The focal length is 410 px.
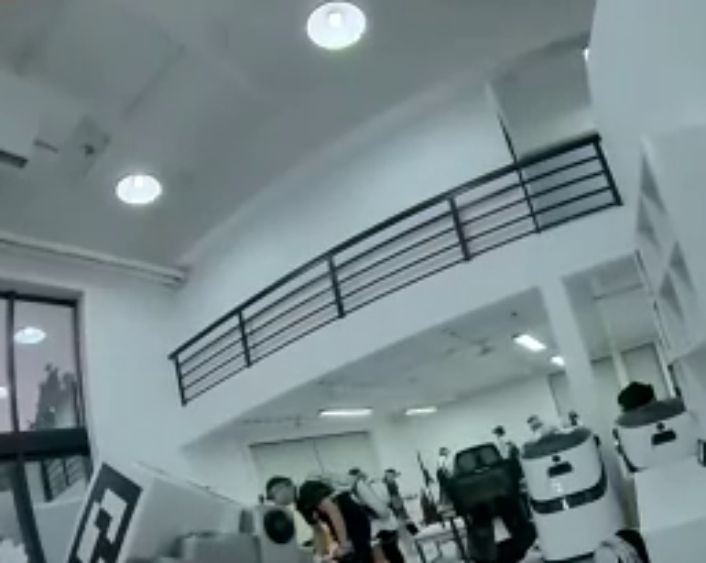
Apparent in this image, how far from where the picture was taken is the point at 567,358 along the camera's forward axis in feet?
10.03

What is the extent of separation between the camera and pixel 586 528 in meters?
1.93

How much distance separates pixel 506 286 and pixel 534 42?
271.9cm

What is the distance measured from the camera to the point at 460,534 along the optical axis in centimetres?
246.0

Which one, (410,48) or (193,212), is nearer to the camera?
(410,48)

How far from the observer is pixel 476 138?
14.290 feet

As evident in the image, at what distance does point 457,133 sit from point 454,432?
3611 mm

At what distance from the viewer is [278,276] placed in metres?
5.40

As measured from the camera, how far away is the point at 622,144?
99.61 inches

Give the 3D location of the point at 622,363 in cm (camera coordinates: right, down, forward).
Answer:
(303.8, 82.8, 406.5)

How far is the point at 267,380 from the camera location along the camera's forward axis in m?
5.02

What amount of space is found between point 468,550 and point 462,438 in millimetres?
2861

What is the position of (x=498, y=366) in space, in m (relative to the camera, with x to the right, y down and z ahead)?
(1.700, 0.986, 4.793)

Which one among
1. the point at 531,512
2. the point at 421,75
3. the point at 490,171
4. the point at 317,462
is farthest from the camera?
the point at 317,462

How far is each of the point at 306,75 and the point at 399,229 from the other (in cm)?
198.3

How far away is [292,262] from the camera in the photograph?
209.53 inches

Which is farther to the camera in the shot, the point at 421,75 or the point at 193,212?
the point at 193,212

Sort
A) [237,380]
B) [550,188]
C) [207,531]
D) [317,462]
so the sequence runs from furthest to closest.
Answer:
1. [317,462]
2. [237,380]
3. [550,188]
4. [207,531]

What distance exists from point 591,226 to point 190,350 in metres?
5.28

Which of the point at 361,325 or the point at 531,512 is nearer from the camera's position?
the point at 531,512

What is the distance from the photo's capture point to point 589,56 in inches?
105.60

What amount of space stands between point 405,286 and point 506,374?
6.091ft

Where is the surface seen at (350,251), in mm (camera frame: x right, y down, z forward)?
(-31, -320, 4807)
